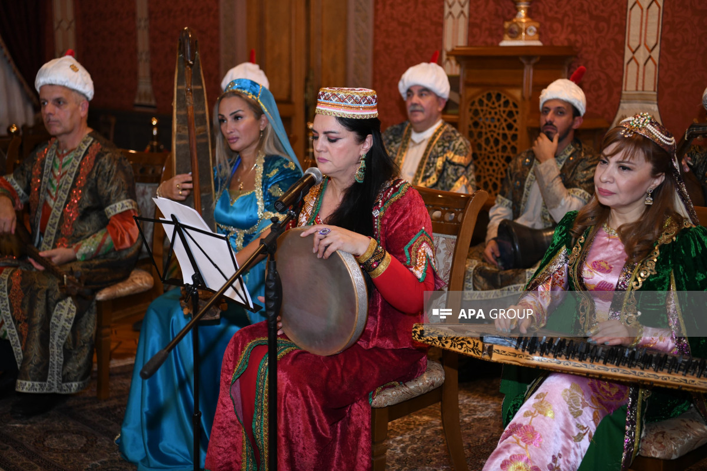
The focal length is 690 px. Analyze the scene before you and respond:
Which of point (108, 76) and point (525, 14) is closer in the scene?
point (525, 14)

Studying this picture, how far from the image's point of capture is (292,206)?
1.96m

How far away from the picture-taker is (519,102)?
4.64m

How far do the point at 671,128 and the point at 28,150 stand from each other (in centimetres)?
483

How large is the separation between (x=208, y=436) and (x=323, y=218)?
1118 mm

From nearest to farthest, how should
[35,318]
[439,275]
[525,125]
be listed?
[439,275] → [35,318] → [525,125]

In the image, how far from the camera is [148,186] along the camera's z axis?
4.06 m

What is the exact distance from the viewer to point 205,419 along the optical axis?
9.69 feet

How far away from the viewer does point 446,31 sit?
5.89 metres

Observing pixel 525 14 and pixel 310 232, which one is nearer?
pixel 310 232

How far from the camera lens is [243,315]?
2.98 metres

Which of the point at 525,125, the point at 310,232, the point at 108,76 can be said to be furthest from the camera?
the point at 108,76

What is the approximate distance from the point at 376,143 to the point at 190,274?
0.80 m

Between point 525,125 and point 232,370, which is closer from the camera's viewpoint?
point 232,370

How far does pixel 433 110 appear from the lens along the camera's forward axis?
14.4 ft

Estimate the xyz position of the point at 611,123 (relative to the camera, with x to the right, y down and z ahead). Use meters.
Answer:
(1.83, -0.79, 4.88)

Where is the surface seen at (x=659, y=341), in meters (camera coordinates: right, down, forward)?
(0.93, 0.32, 2.10)

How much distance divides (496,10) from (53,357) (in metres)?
4.13

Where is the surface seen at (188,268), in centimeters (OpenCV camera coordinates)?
(-57, 12, 240)

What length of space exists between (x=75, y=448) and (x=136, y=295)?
1005mm

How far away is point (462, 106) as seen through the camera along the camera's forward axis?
494 centimetres

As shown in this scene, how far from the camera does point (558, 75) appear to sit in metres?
4.71

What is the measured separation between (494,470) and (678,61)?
3730 mm
